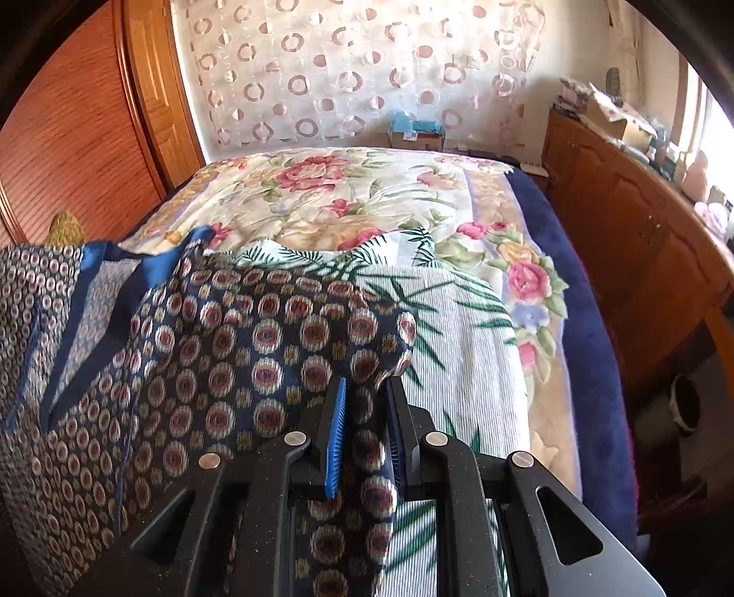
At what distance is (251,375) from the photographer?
0.122 m

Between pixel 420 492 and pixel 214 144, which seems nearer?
pixel 420 492

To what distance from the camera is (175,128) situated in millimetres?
1223

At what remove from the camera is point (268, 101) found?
1344 mm

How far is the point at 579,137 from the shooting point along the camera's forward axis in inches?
36.77

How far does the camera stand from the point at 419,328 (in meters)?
0.148

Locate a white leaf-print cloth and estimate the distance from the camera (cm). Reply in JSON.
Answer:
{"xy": [450, 322], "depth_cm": 15.0}

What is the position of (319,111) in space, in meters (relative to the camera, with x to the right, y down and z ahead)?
(-0.276, -1.141, 1.376)

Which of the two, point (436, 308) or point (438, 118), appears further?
point (438, 118)

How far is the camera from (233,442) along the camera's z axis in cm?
10.7

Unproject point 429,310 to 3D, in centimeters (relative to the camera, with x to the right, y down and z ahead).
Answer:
(3.3, 0.0, 15.5)

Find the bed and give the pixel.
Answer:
(367, 184)

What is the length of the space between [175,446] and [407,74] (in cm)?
168.3

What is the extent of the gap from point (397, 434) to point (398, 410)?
0.037 ft

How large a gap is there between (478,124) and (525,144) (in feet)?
0.959

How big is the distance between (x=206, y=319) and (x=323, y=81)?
5.510 feet

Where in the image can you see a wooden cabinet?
[633,221]

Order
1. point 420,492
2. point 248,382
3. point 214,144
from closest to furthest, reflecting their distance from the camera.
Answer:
1. point 420,492
2. point 248,382
3. point 214,144

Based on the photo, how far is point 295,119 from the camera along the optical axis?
1425 mm

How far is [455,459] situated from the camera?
66 millimetres
